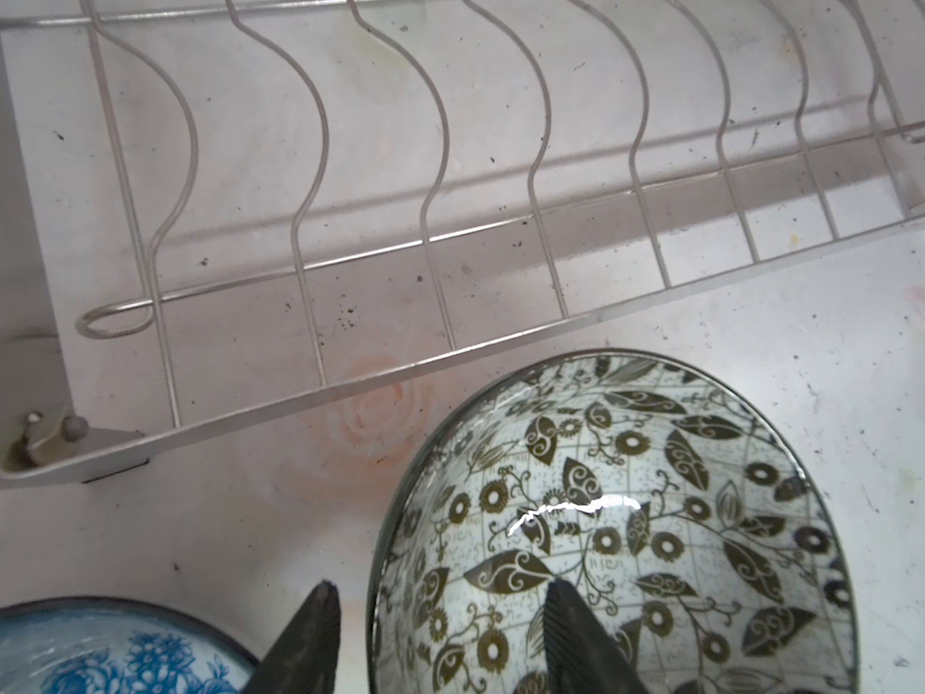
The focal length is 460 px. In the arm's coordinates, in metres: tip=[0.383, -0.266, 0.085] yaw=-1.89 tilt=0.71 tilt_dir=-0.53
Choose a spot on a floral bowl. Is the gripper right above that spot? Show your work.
Floral bowl: pixel (607, 475)
Going straight down, the gripper lands at: (422, 583)
Offset right in the image ≈ 0.065 m
Offset up in the image ≈ 0.025 m
Image right, in the arm's axes = (cos(yaw), sin(yaw)) = (cos(-1.89), sin(-1.89)) = (-0.314, -0.949)
Image up, in the arm's axes = (-sin(yaw), cos(yaw)) = (0.949, -0.314)
Move = offset right × image right + offset up × image up = 0.065 × (-0.314, -0.949) + 0.025 × (0.949, -0.314) = (0.003, -0.070) m
Goal = tip + move = (0.383, -0.266) + (0.003, -0.070) = (0.386, -0.336) m
Distance to move = √(0.003² + (-0.070)²) = 0.070 m
Lined up (within 0.02 m)? 0.070 ≥ 0.02, so no
